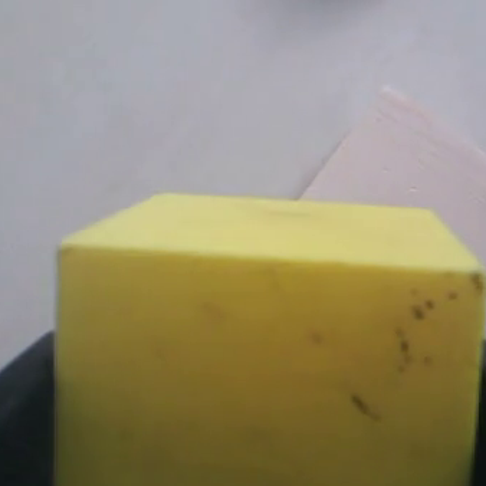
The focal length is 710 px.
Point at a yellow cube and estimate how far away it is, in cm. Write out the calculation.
Position in the image: (266, 360)
Opposite edges: (56, 384), (477, 387)
Size in pixels = √((477 − 56)² + (387 − 384)²) = 421 px
Actual size ≈ 5.7 cm
Depth = focal length × actual size ÷ size in pixels = 710 × 5.7 ÷ 421 = 9.6 cm
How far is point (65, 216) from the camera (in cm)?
36.2
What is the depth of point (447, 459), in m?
0.094
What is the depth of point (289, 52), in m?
0.378
